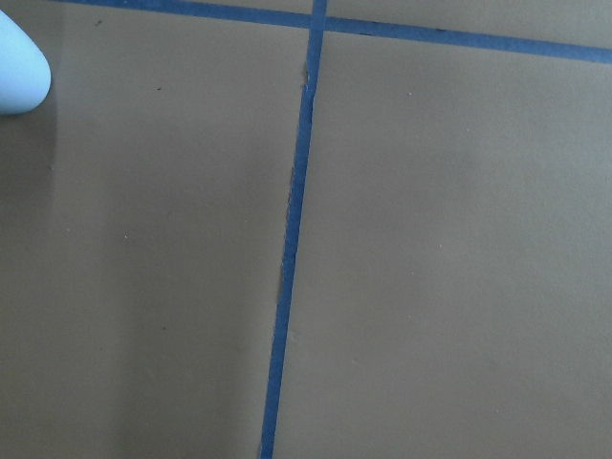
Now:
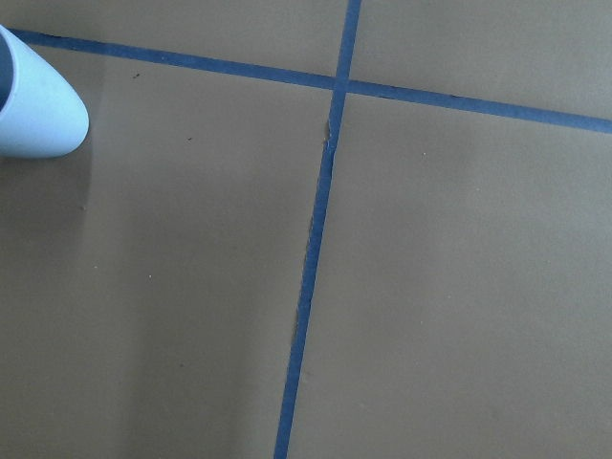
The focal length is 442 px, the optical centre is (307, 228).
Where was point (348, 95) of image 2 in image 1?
[326, 33]
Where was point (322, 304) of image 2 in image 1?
[307, 258]
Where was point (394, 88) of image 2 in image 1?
[375, 24]
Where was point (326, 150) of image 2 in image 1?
[305, 94]
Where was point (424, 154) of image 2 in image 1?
[409, 94]
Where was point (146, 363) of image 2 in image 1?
[127, 327]
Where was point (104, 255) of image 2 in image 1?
[76, 217]
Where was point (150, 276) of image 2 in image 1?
[125, 237]
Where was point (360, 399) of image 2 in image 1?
[350, 355]
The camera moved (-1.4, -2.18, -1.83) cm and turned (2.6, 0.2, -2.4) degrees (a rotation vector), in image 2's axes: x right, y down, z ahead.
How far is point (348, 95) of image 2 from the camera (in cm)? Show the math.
In image 1: (326, 33)
Lens distortion: small
Corrected for the turn = (326, 33) rotated by (-2.6, -0.2, 2.4) degrees = (332, 57)
Parallax in y = 57 − 95 = -38 px
Pixels from centre = 57 − 228 = -171 px
Depth = (focal length × move down − pixels from centre × move ahead) / parallax = (442 × (-2.18) − (-171) × (-1.83)) / (-38) = (-963.56 − 312.93) / (-38) = -1276.49 / (-38) = 33.6 cm
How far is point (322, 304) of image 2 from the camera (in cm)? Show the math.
In image 1: (307, 258)
Lens distortion: small
Corrected for the turn = (307, 258) rotated by (-2.6, -0.2, 2.4) degrees = (304, 278)
Parallax in y = 278 − 304 = -26 px
Pixels from centre = 278 − 228 = 50 px
Depth = (focal length × move down − pixels from centre × move ahead) / parallax = (442 × (-2.18) − 50 × (-1.83)) / (-26) = (-963.56 − (-91.5)) / (-26) = -872.06 / (-26) = 33.5 cm
